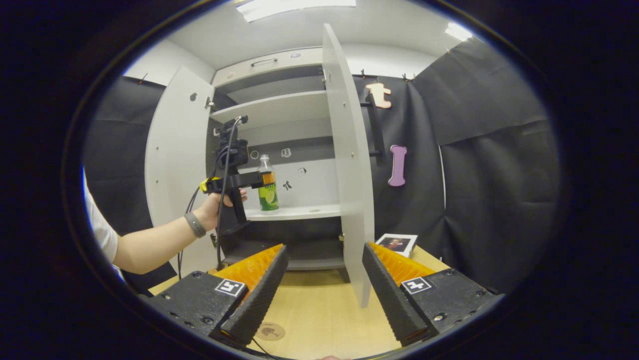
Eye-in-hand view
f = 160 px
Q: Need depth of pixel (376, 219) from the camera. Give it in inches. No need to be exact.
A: ~36 in
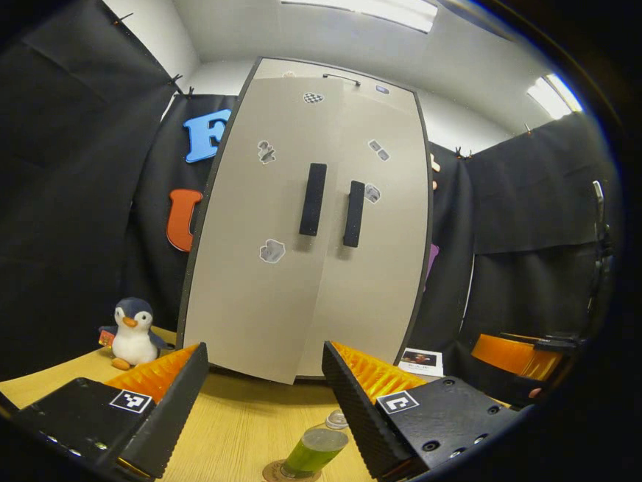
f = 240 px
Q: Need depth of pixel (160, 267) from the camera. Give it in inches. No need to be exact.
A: ~22 in
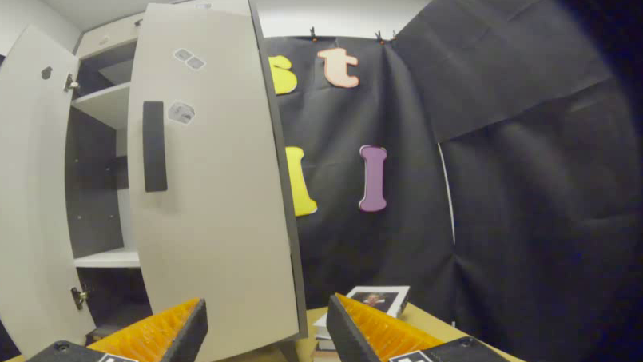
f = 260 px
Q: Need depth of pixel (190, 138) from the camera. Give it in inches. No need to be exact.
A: ~15 in
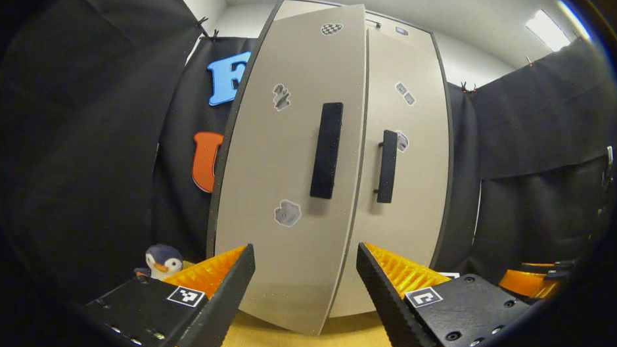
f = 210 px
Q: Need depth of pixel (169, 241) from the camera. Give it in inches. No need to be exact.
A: ~23 in
